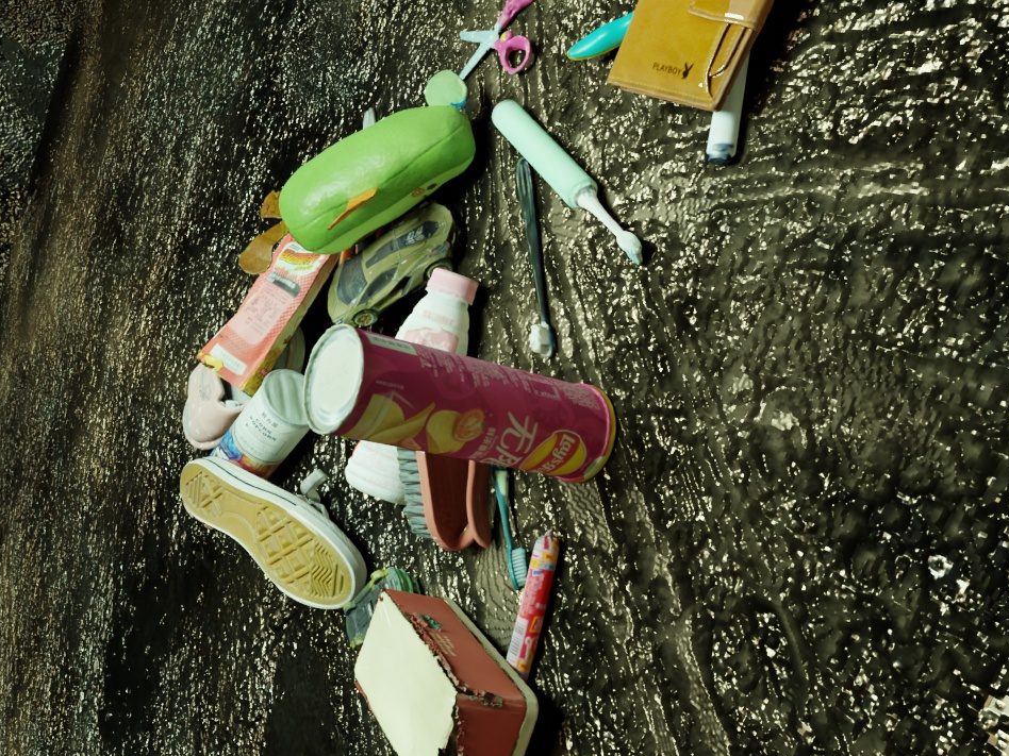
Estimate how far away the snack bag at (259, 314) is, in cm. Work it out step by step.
Edge pixels: (309, 251), (224, 380)
Actual span across the view ≈ 16.8 cm
Apparent span = √((309 - 224)² + (380 - 251)²) = 154 px
Focal length ≈ 980 px
Depth = focal length · actual span / apparent span = 980 · 16.8 / 154 = 106.9 cm
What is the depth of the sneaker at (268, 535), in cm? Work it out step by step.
Edge pixels: (191, 460), (354, 597)
Actual span across the view ≈ 20.8 cm
Apparent span = √((354 - 191)² + (597 - 460)²) = 213 px
Depth = focal length · actual span / apparent span = 980 · 20.8 / 213 = 95.7 cm
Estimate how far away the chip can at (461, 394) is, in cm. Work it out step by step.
Edge pixels: (305, 372), (616, 431)
Actual span across the view ≈ 20.9 cm
Apparent span = √((616 - 305)² + (431 - 372)²) = 317 px
Depth = focal length · actual span / apparent span = 980 · 20.9 / 317 = 64.6 cm
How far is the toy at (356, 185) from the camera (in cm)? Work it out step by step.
Edge pixels: (241, 267), (465, 115)
Actual span across the view ≈ 24.7 cm
Apparent span = √((465 - 241)² + (267 - 115)²) = 271 px
Depth = focal length · actual span / apparent span = 980 · 24.7 / 271 = 89.3 cm
